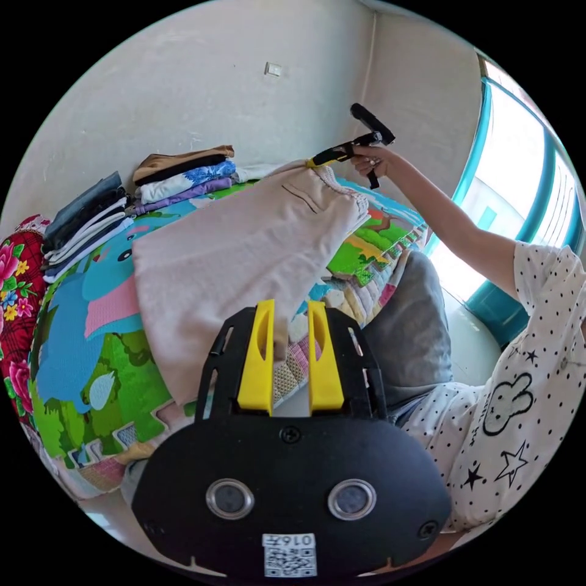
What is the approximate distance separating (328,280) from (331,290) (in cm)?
3.0

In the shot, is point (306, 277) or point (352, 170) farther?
point (352, 170)

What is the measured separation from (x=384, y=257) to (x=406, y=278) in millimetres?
99

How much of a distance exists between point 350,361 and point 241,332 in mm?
59

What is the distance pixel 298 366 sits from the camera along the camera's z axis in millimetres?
221

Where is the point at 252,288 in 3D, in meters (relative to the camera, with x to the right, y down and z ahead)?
(-0.051, -0.011, 0.208)

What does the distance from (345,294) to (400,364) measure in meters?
0.241

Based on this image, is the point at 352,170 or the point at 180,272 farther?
the point at 352,170

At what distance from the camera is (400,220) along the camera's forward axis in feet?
1.530

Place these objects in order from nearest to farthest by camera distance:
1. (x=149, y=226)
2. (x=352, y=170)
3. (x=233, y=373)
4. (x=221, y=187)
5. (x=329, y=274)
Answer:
(x=233, y=373) → (x=329, y=274) → (x=149, y=226) → (x=221, y=187) → (x=352, y=170)

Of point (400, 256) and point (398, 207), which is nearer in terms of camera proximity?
point (400, 256)

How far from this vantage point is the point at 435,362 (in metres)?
0.289

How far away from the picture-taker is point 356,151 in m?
0.274

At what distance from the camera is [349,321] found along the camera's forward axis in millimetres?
98

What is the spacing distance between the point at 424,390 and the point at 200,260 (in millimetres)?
507

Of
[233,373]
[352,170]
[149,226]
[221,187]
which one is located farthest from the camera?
[352,170]

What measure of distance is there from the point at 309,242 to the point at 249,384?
0.255m

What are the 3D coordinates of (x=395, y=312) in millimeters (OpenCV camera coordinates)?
(241, 37, 365)

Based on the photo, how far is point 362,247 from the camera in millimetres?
330

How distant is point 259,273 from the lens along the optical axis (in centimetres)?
22.6

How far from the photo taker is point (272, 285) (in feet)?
0.704

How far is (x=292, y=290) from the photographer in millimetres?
219

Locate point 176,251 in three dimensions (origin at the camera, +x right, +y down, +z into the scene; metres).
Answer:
(-0.189, -0.074, 0.234)
